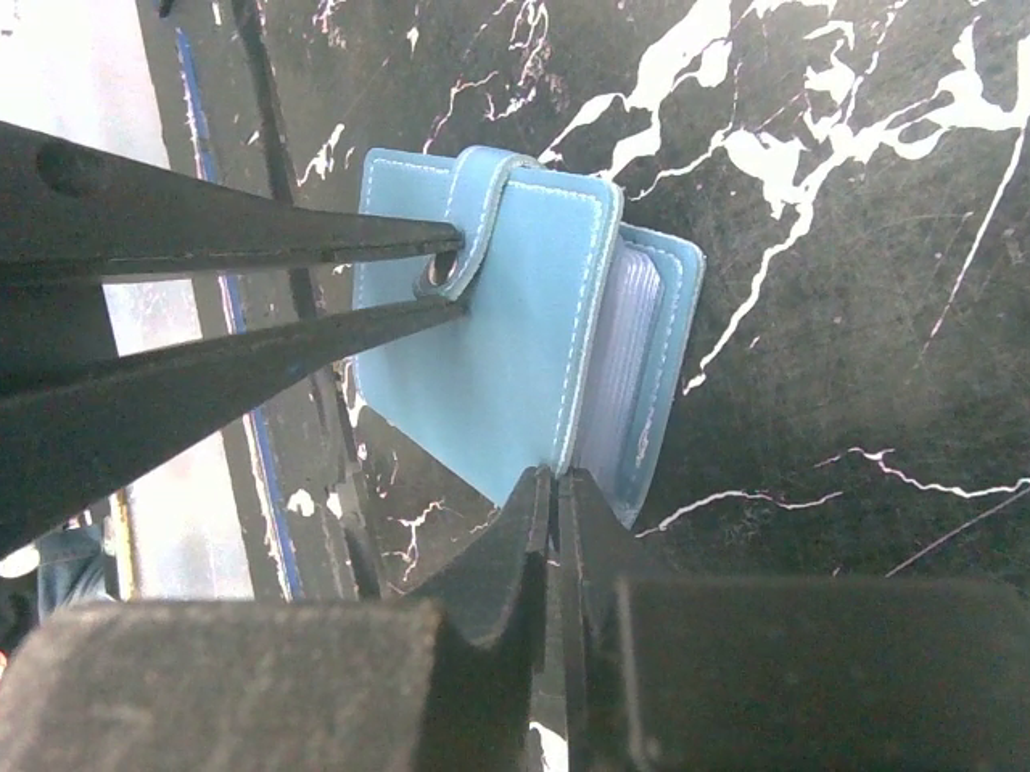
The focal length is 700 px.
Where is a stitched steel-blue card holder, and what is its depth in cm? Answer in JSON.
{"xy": [533, 385], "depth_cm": 14.6}
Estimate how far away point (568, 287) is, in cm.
13.5
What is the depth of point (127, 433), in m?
0.10
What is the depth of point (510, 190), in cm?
14.9
